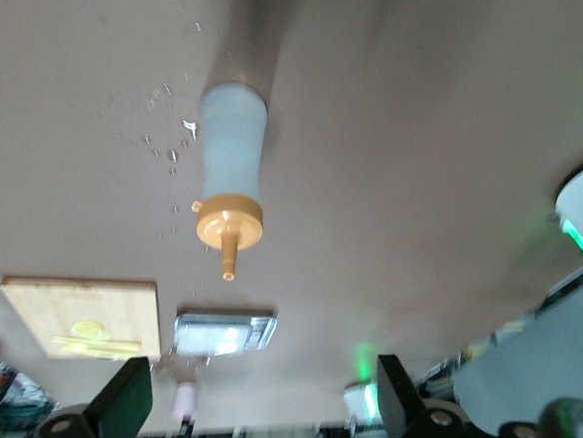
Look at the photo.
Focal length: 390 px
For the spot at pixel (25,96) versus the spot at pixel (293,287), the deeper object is the spot at pixel (293,287).
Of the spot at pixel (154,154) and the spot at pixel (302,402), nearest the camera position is the spot at pixel (154,154).
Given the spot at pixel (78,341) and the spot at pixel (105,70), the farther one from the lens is the spot at pixel (78,341).
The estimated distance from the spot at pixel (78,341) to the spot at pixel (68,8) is 69.6cm.
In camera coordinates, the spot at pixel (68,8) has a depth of 31.2cm.
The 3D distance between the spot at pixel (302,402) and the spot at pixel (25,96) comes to 144.3cm.
